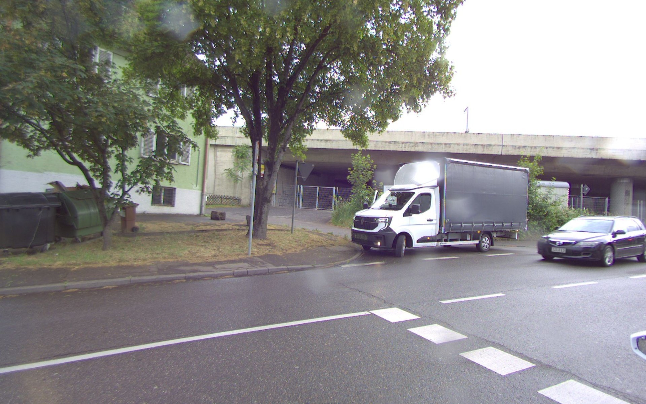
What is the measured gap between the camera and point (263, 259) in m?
8.68

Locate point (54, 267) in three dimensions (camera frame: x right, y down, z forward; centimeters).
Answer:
(-576, 128, 704)

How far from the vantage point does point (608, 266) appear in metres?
9.01

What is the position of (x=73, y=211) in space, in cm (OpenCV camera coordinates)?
(-653, 17, 861)

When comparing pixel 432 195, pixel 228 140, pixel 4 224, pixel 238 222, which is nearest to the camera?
pixel 4 224

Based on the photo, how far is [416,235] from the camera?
10974 mm

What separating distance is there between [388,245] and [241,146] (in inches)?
943

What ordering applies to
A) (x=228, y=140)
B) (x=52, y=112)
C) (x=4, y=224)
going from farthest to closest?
(x=228, y=140)
(x=52, y=112)
(x=4, y=224)

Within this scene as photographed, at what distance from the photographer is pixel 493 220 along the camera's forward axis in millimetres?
12792

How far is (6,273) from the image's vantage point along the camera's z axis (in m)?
6.35

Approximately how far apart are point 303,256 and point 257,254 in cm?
130

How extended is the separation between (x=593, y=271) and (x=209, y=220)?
1339cm

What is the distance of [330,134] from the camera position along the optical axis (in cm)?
3069

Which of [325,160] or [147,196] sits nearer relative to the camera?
[147,196]

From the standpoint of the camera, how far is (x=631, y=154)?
27.3 m

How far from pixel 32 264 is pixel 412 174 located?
35.3 ft

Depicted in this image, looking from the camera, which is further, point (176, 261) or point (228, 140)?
point (228, 140)

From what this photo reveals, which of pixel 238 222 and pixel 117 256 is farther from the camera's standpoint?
pixel 238 222

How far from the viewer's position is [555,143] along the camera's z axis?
27974 millimetres

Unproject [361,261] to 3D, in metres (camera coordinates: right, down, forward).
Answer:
(0.99, 1.53, 9.22)

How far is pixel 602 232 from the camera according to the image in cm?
1009

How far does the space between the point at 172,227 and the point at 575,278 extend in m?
12.0

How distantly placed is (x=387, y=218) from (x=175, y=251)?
626 cm
